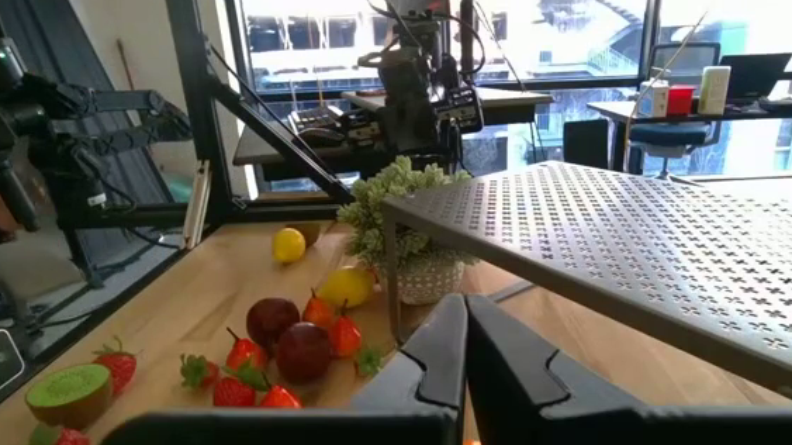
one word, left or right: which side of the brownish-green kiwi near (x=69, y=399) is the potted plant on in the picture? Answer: Right
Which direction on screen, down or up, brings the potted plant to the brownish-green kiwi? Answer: Down
